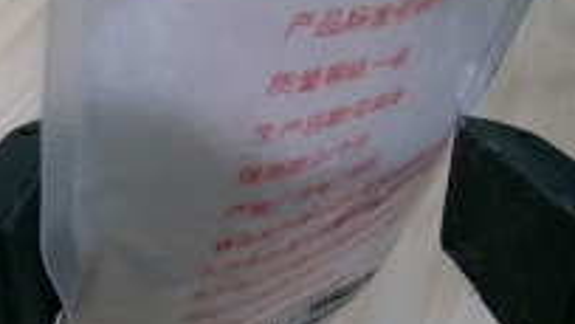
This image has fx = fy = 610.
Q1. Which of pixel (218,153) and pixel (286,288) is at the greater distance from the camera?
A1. Pixel (286,288).

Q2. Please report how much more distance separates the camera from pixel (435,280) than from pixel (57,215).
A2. Around 16.4 centimetres.

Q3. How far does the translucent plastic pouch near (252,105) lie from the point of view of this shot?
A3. Around 8.0 centimetres.

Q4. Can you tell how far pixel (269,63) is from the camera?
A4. Around 7.8 centimetres.

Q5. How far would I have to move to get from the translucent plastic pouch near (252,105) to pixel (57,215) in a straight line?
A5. Around 2.8 centimetres.

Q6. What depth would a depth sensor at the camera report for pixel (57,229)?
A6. Around 7.2 centimetres.

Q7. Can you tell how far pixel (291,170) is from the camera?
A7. Around 9.0 centimetres.

